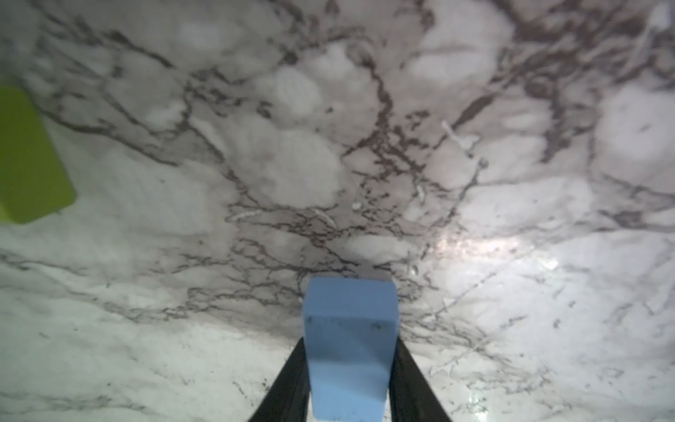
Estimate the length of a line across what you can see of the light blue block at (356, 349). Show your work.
Physical size ≈ 2.8 cm
Edges: (305, 349), (394, 349)
Size in the image = 394 - 305 = 89 px
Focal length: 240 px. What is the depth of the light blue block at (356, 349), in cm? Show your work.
Distance from the camera = focal length * physical size / size in the image = 240 * 2.8 / 89 = 7.6 cm
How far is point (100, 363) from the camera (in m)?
0.118
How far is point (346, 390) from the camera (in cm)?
8.5
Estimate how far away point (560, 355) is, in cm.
9.2
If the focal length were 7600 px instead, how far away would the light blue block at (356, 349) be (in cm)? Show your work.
Distance from the camera = focal length * physical size / size in the image = 7600 * 2.8 / 89 = 239.1 cm
